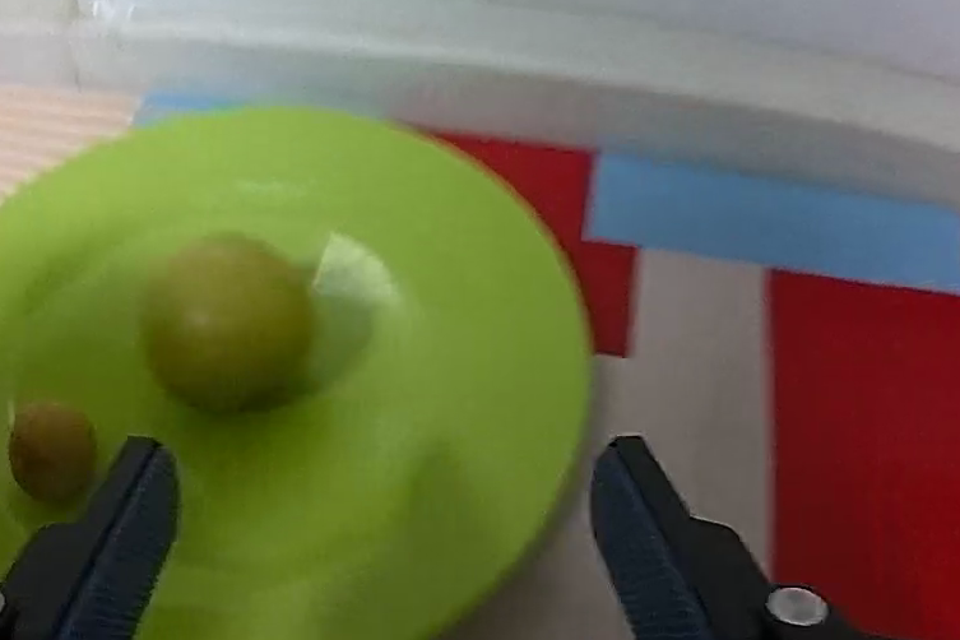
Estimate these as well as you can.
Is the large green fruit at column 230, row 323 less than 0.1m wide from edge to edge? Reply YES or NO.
YES.
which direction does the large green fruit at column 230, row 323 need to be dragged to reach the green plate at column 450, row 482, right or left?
right
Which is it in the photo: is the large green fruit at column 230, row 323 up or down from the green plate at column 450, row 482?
up
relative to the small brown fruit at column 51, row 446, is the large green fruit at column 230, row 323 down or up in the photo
up
